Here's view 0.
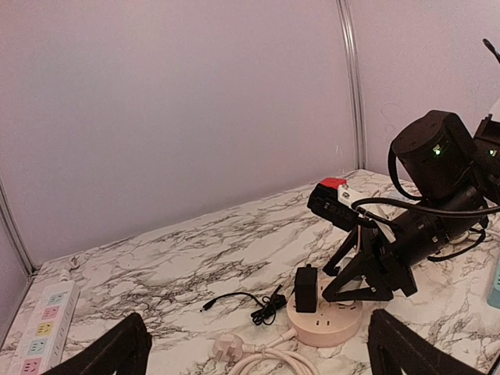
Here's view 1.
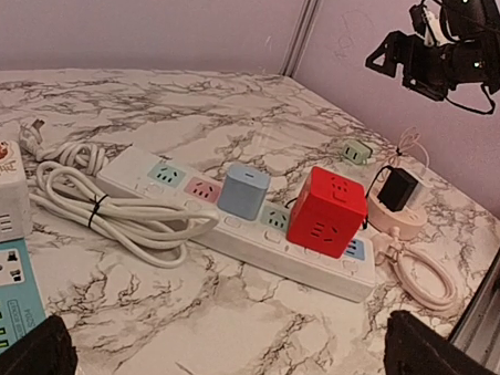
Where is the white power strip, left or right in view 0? left
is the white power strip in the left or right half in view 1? left
